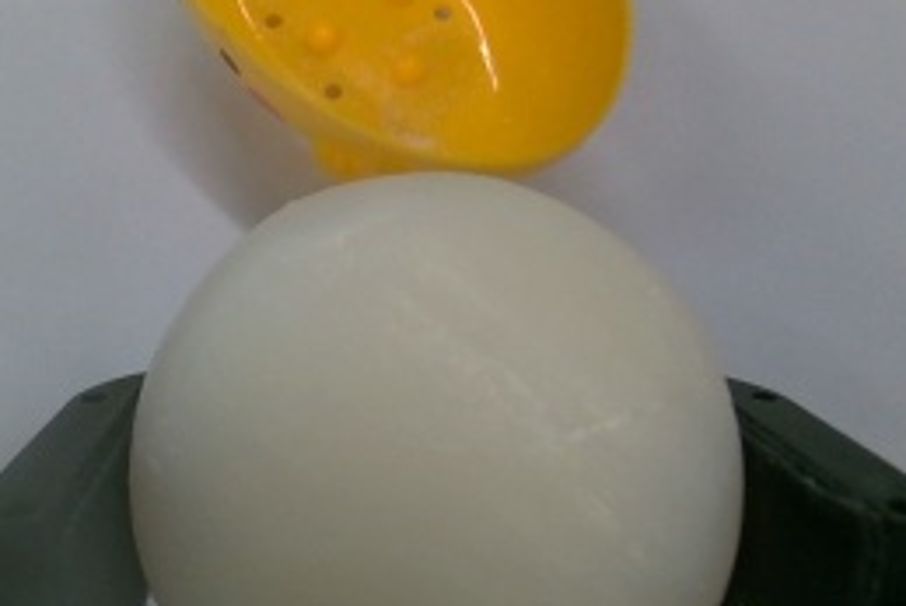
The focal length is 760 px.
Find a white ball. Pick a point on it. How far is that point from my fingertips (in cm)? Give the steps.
Where the fingertips would meet: pixel (408, 418), depth ≈ 11.2 cm
White ball: pixel (439, 453), depth ≈ 6.5 cm
Ahead = object depth − fingertip depth = 6.5 − 11.2 = -4.7 cm
Right of the fingertips ≈ -0.1 cm
Down from the fingertips ≈ 0.0 cm
Straight-line distance = √(ahead² + right² + down²) = √((-4.7)² + (-0.1)² + 0.0²) = 4.7 cm
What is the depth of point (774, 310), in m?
0.17
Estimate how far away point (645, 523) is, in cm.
6.6
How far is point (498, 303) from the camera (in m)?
0.07
